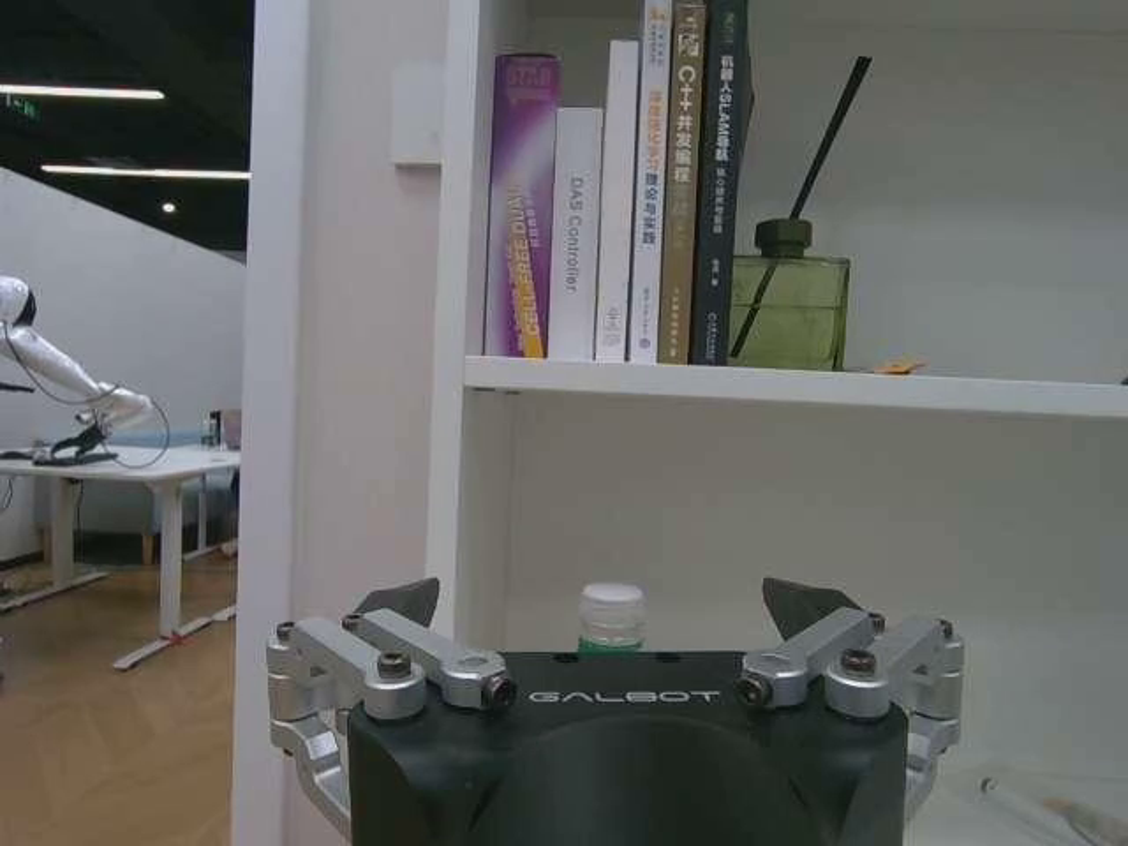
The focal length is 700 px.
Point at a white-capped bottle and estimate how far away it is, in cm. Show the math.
Location: (612, 617)
Edges: (580, 617), (645, 617)
Apparent span = 645 − 580 = 65 px
True span ≈ 4.1 cm
Depth = focal length × true span / apparent span = 700 × 4.1 / 65 = 44.2 cm
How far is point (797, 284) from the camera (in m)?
0.499
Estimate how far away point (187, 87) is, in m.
4.950
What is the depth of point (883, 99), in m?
0.610
